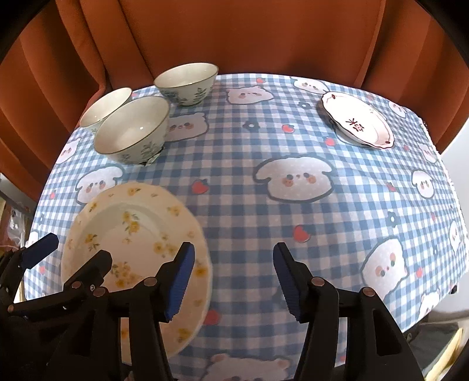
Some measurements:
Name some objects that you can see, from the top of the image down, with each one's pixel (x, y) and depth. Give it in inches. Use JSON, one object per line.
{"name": "white floral bowl", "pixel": [202, 79], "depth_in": 12.1}
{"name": "white floral bowl", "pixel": [92, 120], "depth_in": 10.4}
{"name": "white floral bowl", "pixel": [136, 132], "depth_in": 9.9}
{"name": "blue checkered tablecloth", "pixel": [270, 166], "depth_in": 9.8}
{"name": "yellow floral plate", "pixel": [143, 226], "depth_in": 7.5}

